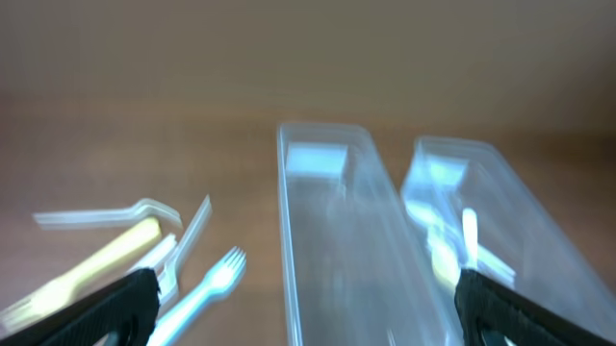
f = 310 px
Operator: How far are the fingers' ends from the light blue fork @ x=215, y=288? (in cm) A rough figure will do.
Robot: 29 cm
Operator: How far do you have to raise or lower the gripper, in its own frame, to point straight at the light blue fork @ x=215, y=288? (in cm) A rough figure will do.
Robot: down by 20 cm
